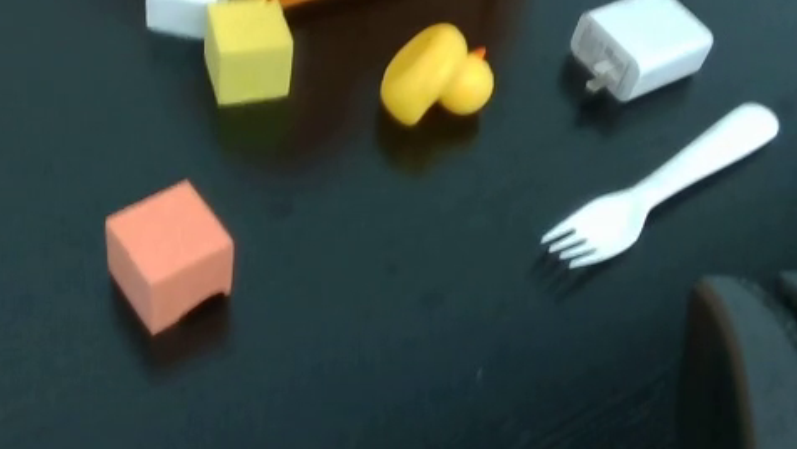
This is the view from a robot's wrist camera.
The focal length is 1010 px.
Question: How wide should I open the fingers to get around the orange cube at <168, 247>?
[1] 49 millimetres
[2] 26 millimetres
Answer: [1]

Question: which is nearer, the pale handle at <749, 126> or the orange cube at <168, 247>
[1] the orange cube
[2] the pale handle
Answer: [1]

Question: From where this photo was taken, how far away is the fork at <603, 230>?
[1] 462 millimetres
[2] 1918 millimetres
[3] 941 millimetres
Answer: [1]

